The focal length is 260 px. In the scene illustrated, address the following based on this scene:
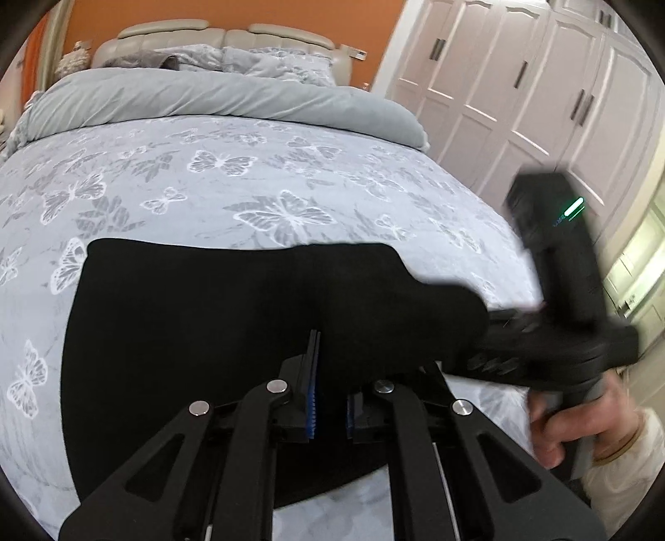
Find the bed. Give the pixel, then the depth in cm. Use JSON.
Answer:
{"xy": [258, 175], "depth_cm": 40.7}

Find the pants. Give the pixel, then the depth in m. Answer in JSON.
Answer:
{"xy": [199, 316], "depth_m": 0.158}

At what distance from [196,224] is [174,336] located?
184 mm

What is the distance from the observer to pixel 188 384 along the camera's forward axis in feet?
0.400

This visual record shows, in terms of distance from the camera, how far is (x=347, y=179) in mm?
492

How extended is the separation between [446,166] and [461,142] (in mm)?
216

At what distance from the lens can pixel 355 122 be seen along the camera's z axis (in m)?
0.791

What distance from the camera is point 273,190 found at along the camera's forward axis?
383 millimetres

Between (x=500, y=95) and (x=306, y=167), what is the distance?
147.6cm

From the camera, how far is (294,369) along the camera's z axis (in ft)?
0.292

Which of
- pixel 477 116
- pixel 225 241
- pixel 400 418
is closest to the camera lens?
pixel 400 418

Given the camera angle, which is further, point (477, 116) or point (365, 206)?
point (477, 116)

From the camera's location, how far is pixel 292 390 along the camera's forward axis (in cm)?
7.6

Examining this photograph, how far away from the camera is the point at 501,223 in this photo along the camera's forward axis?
0.650m

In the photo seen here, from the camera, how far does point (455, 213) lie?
556 millimetres

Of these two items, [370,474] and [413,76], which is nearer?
[370,474]

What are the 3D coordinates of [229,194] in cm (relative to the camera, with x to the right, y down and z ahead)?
(-14.8, -11.0, 34.2)

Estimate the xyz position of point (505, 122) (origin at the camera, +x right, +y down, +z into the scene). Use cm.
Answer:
(102.2, -86.8, 105.4)

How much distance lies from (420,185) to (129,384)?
680 mm
